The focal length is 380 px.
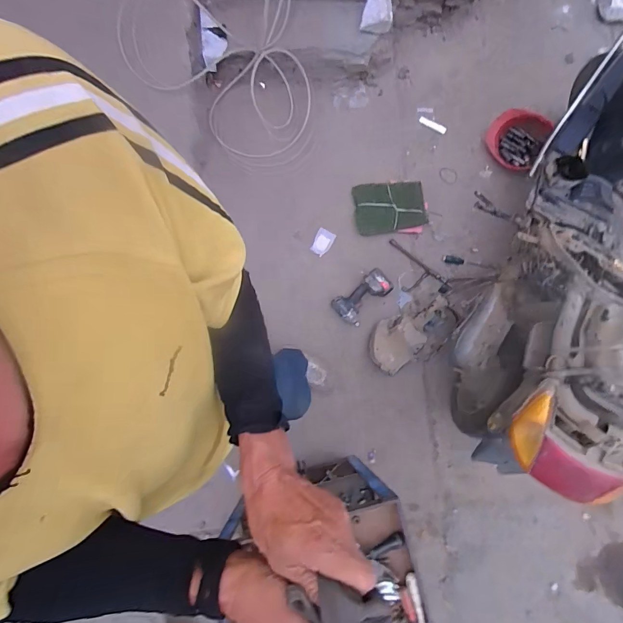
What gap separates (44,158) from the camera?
175 mm

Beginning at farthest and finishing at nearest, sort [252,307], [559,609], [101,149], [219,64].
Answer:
[219,64], [559,609], [252,307], [101,149]

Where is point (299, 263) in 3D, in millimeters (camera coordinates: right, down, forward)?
(-49, -197, 1559)

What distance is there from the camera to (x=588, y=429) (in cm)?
82.7

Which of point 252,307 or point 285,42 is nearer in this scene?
point 252,307

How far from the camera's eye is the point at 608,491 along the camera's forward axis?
852mm

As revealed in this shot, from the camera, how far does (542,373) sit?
870 mm

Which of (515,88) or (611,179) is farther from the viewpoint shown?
(515,88)

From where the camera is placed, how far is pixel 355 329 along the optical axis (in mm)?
1512

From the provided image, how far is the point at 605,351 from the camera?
2.636ft

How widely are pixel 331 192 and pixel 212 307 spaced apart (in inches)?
53.62

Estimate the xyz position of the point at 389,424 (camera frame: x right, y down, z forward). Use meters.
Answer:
(0.300, 0.437, 1.461)

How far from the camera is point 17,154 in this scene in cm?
16.8

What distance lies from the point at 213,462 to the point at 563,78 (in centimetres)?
218.2

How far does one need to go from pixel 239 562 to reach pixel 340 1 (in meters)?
1.967

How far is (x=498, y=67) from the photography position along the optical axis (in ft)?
5.788

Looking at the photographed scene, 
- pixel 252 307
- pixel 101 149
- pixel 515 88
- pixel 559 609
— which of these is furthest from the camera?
pixel 515 88

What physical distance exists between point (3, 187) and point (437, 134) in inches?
72.34

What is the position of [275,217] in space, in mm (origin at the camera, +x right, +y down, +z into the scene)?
(-151, -396, 1593)

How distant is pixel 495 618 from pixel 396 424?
0.736 metres

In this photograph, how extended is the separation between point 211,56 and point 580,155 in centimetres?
144.9

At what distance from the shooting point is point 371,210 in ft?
5.193

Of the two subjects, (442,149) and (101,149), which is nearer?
(101,149)
